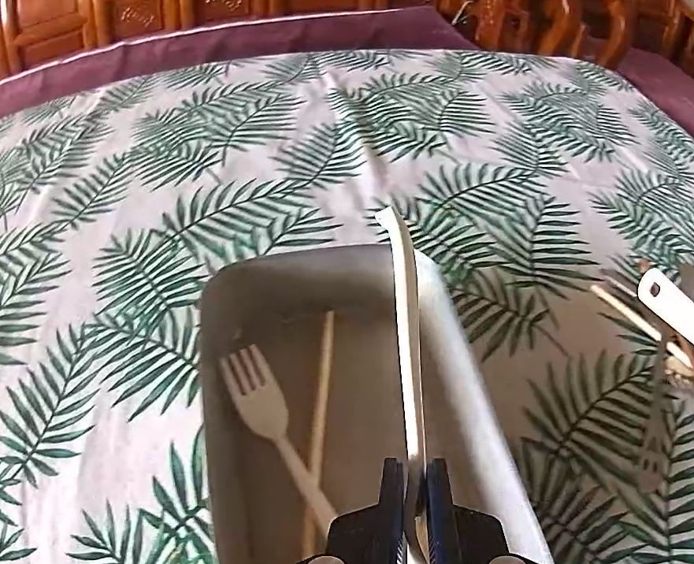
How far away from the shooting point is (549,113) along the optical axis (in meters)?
0.520

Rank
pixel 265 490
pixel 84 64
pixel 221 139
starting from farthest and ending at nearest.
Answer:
pixel 84 64 → pixel 221 139 → pixel 265 490

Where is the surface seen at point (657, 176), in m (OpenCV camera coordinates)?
(0.335, -0.130, 0.449)

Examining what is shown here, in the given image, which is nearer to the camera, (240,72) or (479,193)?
(479,193)

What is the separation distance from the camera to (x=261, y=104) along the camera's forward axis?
48.8 cm

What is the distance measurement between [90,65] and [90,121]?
1.973 ft

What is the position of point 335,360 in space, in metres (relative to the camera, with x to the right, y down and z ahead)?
(-0.007, 0.044, 0.270)

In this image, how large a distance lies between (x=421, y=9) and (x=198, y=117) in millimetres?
931

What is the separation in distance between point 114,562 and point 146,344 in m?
0.130

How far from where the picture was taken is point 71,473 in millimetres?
220

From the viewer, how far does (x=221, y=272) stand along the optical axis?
9.57 inches

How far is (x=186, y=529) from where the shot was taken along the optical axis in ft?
0.671

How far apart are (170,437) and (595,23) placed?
3.399 ft

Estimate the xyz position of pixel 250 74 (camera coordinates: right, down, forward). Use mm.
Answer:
(-122, -254, 547)

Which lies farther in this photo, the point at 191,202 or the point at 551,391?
the point at 191,202

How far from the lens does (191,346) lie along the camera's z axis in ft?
0.911

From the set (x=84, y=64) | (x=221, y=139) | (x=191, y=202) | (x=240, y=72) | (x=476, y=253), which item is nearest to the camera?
(x=476, y=253)

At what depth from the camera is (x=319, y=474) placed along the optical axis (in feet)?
0.734

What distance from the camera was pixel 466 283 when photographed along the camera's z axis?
0.319m

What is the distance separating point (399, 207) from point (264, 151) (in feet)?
0.459

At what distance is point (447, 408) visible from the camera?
9.32 inches

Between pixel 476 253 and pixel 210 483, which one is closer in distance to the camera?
pixel 210 483

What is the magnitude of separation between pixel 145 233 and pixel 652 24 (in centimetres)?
164.1
